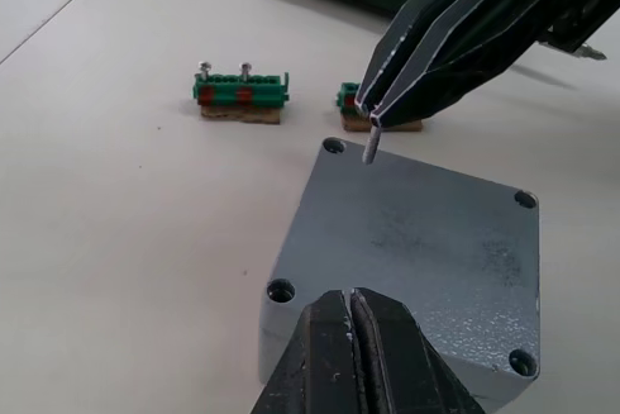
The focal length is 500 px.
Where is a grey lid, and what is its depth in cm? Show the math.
Position in the image: (427, 250)
Opposite edges: (276, 258), (540, 293)
Apparent size = sqrt((540 - 276)^2 + (293 - 258)^2) = 266 px
True size: about 7.6 cm
Depth = focal length * true size / apparent size = 500 * 7.6 / 266 = 14.3 cm
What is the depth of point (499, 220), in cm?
15.5
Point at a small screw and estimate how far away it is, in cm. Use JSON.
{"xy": [370, 151], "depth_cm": 15.6}
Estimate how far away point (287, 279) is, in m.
0.134
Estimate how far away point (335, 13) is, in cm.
32.1
